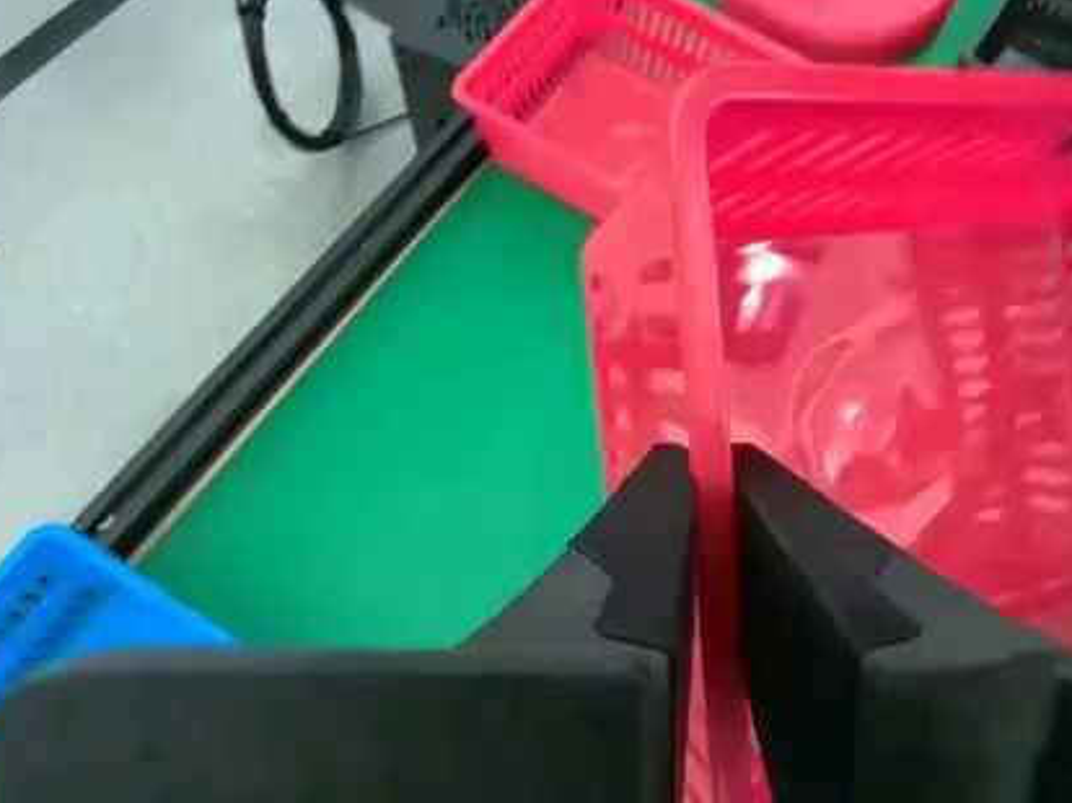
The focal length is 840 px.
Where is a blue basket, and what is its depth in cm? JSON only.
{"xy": [60, 607], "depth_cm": 30.6}
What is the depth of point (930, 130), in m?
0.124
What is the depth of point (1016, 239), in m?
0.190
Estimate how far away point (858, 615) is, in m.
0.063
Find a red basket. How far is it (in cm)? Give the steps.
Location: (565, 89)
Edge pixels: (524, 177), (692, 0)
Apparent size = √((692 − 524)² + (177 − 0)²) = 244 px
True size ≈ 11.8 cm
Depth = focal length × true size ÷ apparent size = 840 × 11.8 ÷ 244 = 40.6 cm
